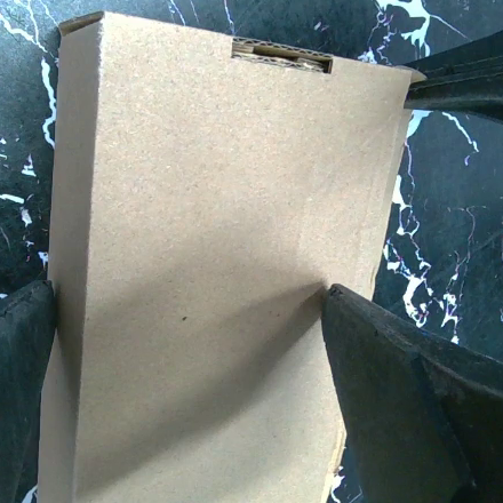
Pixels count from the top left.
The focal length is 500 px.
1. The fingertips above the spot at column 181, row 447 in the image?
yes
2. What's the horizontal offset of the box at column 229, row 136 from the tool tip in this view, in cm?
right by 1.1 cm
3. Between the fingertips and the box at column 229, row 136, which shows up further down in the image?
the fingertips
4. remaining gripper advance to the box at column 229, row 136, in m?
0.015 m
